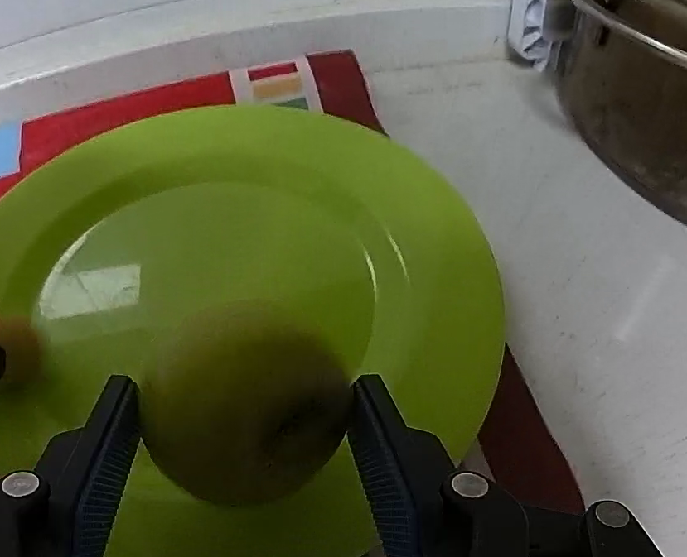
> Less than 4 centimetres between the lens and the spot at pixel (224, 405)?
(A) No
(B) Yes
(A) No
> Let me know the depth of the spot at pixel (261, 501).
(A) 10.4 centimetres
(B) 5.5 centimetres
(A) 10.4 centimetres
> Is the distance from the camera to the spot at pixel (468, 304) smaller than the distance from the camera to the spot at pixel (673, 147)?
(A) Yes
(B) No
(A) Yes
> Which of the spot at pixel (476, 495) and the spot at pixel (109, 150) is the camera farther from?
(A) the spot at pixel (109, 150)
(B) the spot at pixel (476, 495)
(A) the spot at pixel (109, 150)
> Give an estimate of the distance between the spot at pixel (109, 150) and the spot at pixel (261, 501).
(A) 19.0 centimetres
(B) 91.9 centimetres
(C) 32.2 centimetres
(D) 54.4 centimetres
(A) 19.0 centimetres
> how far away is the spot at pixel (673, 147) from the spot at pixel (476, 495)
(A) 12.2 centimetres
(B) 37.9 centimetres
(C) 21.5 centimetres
(C) 21.5 centimetres
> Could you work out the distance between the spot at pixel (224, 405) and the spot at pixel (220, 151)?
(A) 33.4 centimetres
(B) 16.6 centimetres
(B) 16.6 centimetres
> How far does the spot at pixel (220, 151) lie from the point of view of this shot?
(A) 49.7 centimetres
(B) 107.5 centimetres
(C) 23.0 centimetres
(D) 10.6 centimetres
(C) 23.0 centimetres
